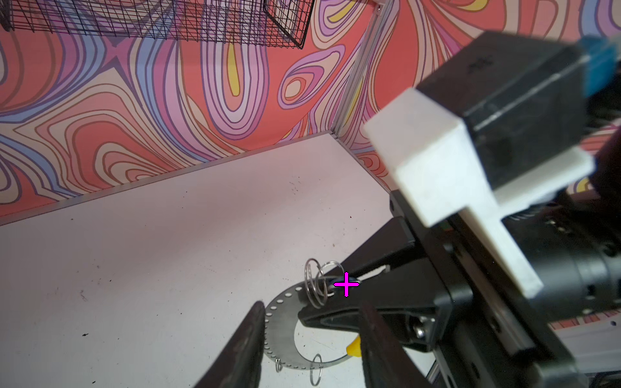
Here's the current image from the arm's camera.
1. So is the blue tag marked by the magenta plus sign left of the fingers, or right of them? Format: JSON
{"answer": "right"}
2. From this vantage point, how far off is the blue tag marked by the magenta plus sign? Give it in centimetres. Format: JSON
{"answer_cm": 12.2}
